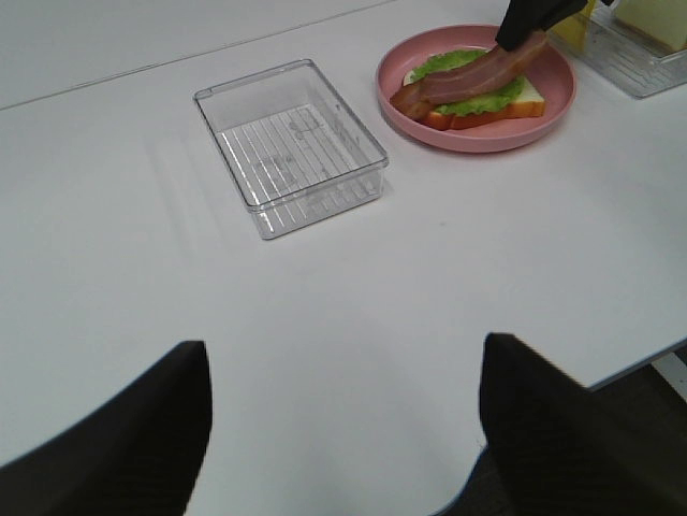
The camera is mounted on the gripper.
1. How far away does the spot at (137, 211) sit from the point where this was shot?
0.508 m
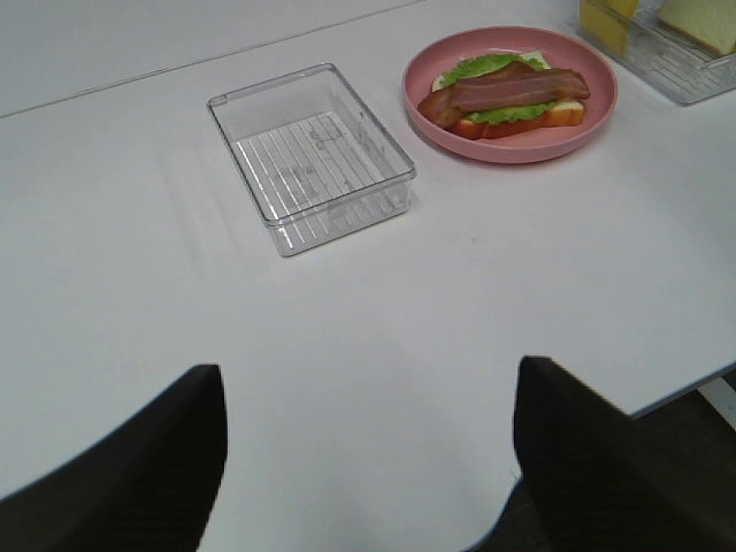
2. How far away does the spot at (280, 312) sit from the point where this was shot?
0.438 m
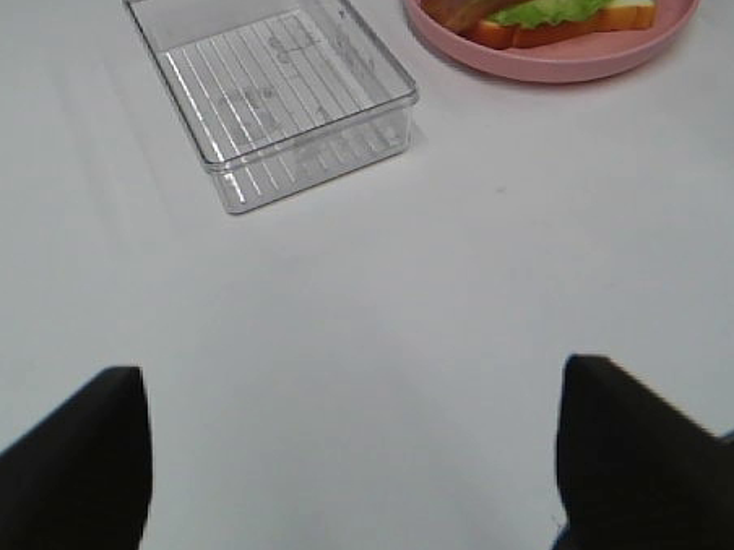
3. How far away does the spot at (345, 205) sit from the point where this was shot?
0.474 m
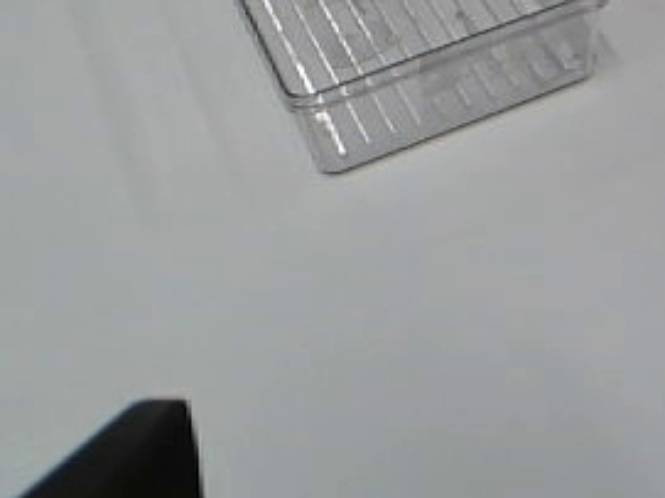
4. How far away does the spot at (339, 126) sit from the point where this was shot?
0.461 m
